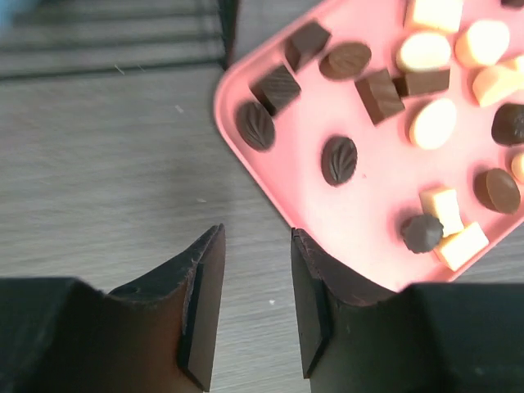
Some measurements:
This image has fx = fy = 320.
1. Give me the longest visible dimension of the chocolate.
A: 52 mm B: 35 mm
B
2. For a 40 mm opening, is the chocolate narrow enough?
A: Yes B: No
A
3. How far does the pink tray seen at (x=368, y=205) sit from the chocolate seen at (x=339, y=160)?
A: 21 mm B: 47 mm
B
